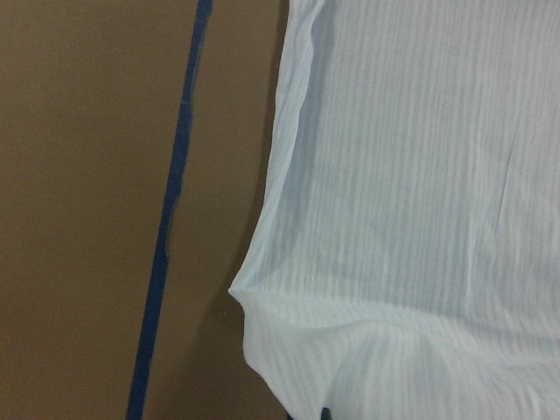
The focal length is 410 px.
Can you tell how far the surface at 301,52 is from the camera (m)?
0.253 m
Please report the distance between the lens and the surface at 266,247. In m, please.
0.250 m
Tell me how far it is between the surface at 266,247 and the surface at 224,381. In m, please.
0.086 m
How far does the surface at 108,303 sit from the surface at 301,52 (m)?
0.196 m
